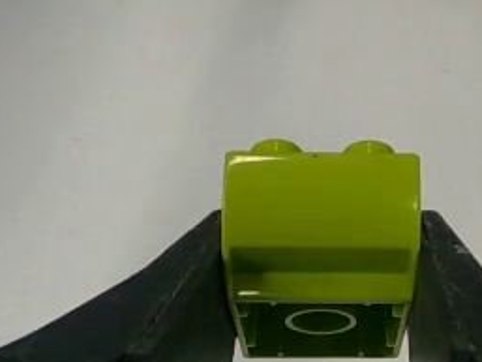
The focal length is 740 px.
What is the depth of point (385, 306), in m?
0.13
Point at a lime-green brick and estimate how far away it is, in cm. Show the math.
Position in the image: (321, 227)
Opposite edges: (222, 248), (417, 248)
Apparent size = 417 - 222 = 195 px
Actual size: about 3.1 cm
Depth = focal length * actual size / apparent size = 740 * 3.1 / 195 = 11.8 cm
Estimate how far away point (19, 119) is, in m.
0.43
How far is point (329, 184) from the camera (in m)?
0.11
